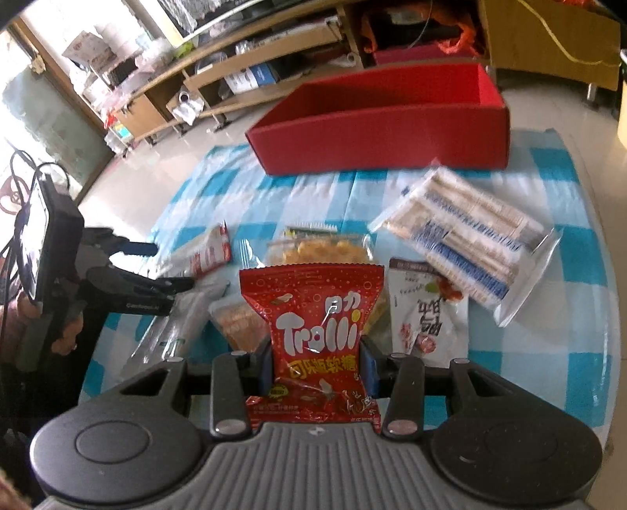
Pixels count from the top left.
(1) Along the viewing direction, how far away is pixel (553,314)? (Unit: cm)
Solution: 16
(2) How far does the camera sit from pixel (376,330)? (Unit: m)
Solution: 0.20
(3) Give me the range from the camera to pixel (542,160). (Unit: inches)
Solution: 9
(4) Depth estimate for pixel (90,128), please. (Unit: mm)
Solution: 1882
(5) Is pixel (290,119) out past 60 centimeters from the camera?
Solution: no
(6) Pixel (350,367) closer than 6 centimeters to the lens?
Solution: no
